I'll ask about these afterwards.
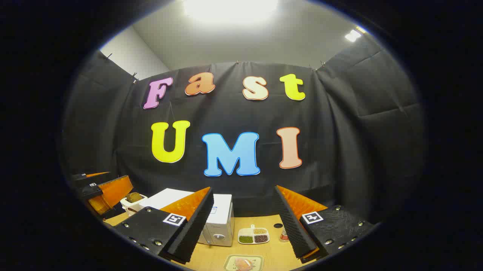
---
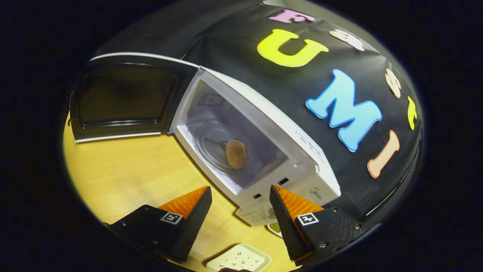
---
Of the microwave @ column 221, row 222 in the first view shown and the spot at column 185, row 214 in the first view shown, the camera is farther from the microwave @ column 221, row 222 in the first view shown.
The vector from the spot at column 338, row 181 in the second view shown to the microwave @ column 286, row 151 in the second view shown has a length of five hundred five millimetres.
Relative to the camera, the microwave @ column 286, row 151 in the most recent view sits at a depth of one hundred eighty-five millimetres.
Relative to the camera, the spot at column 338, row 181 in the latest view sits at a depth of four hundred nine millimetres.
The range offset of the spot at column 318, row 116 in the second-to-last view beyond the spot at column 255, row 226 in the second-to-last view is two hundred twenty-four millimetres.
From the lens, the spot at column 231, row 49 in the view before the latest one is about one thousand five hundred sixty-nine millimetres away.
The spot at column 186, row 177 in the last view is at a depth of two hundred seventy-six millimetres.
